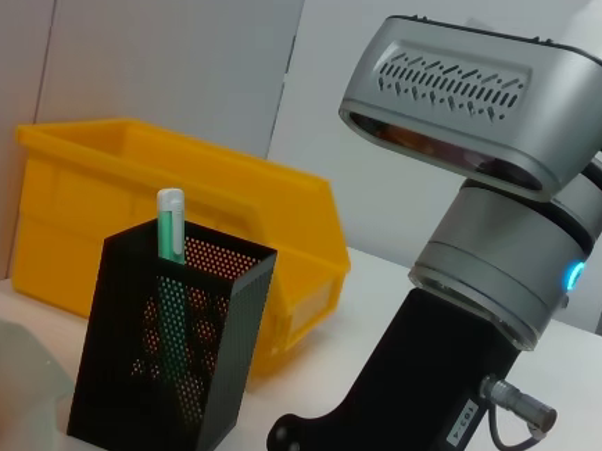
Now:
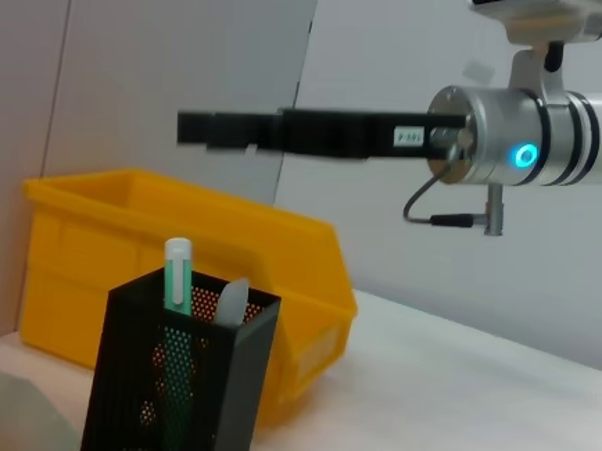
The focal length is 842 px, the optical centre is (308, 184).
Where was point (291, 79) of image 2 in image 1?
[287, 33]
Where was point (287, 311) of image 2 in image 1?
[282, 265]
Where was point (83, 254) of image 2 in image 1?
[77, 202]
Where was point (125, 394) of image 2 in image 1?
[120, 342]
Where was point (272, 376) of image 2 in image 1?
[265, 328]
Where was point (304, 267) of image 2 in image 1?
[298, 221]
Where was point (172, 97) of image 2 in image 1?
[168, 47]
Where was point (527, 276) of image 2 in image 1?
hidden
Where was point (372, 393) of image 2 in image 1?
[363, 347]
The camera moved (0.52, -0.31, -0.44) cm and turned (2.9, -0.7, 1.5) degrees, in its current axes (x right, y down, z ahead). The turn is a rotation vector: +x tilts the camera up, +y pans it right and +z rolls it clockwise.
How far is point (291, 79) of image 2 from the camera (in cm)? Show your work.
Same point in image 1: (287, 33)
Lens distortion: small
Corrected for the turn = (287, 33) rotated by (-2.9, 0.7, -1.5) degrees = (294, 77)
Shift in x = 294 - 291 = 3 px, too small to triangulate
Estimated depth ≈ 96.0 cm
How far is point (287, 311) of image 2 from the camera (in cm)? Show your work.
Same point in image 1: (282, 265)
Lens distortion: small
Corrected for the turn = (282, 265) rotated by (-2.9, 0.7, -1.5) degrees = (295, 309)
Shift in x = 295 - 287 = 8 px, too small to triangulate
Estimated depth ≈ 65.7 cm
